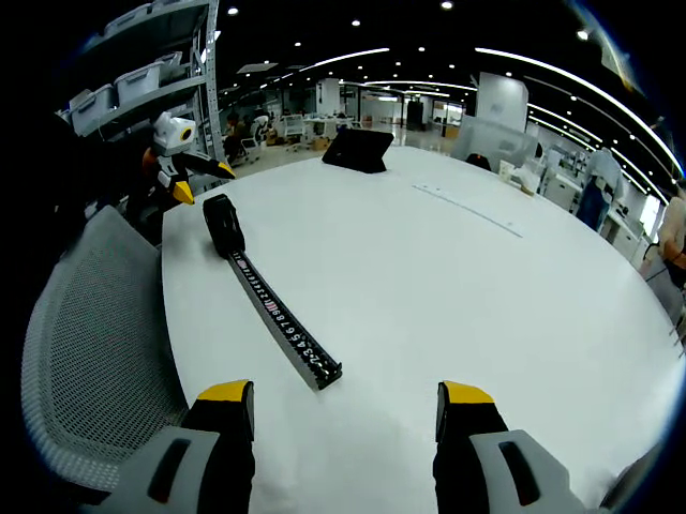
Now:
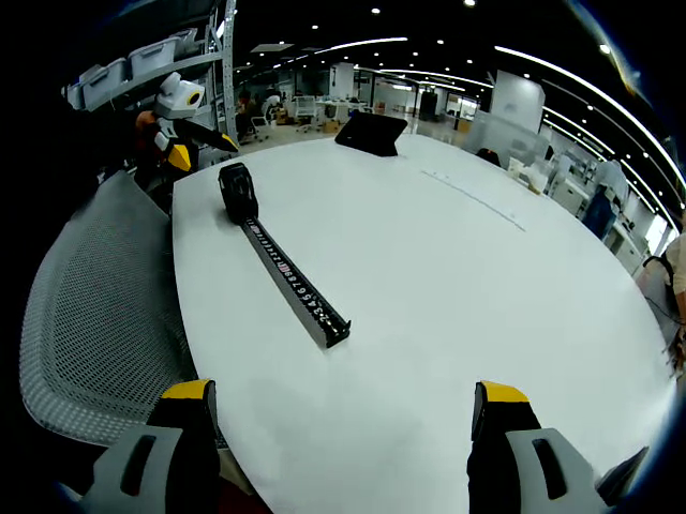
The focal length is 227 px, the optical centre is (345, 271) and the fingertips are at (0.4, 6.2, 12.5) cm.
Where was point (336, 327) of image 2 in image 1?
[327, 368]
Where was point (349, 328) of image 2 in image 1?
[341, 368]
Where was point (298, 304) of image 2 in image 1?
[287, 345]
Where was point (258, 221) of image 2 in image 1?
[245, 254]
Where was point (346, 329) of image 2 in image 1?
[338, 370]
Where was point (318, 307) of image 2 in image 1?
[308, 348]
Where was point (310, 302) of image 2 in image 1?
[299, 343]
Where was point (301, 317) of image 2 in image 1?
[291, 358]
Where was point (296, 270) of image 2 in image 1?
[284, 308]
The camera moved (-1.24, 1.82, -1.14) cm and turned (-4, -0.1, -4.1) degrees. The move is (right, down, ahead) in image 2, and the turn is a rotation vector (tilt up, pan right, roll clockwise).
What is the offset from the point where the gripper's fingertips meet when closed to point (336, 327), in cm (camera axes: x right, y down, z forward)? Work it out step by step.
Match in image 1: (327, 368)
Lens distortion: too large to triangulate
Depth by eye ≈ 19.1 cm
Right of the camera = (x − centre x) × depth ÷ focal length = (336 − 345) × 19.1 ÷ 227 = -0.8 cm
Down from the camera = (y − centre y) × depth ÷ focal length = (327 − 271) × 19.1 ÷ 227 = 4.7 cm
Offset = (right, down, depth) − fingertips = (-0.8, 4.7, 19.1) − (0.4, 6.2, 12.5) = (-1.2, -1.5, 6.6) cm
If I closed now, would that point be between the fingertips? no
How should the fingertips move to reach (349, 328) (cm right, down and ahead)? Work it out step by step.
Match in image 1: (341, 368)
Lens distortion: too large to triangulate
Depth by eye ≈ 20.7 cm
Right of the camera = (x − centre x) × depth ÷ focal length = (349 − 345) × 20.7 ÷ 227 = 0.4 cm
Down from the camera = (y − centre y) × depth ÷ focal length = (328 − 271) × 20.7 ÷ 227 = 5.2 cm
Offset = (right, down, depth) − fingertips = (0.4, 5.2, 20.7) − (0.4, 6.2, 12.5) = (0.0, -1.0, 8.2) cm
If I closed now, would that point be between the fingertips? no
